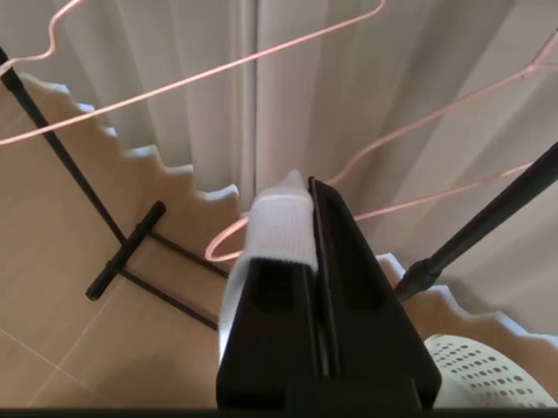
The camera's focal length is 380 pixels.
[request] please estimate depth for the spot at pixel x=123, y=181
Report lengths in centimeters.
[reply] 147.3 cm.
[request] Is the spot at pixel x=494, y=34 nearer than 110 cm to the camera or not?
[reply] Yes.
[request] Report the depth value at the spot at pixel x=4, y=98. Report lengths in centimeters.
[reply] 164.5 cm.
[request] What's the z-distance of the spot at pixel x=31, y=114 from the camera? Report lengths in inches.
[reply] 28.9 in.
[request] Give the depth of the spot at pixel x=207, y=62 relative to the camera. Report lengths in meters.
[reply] 0.926 m.
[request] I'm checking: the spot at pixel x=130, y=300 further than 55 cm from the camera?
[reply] Yes.
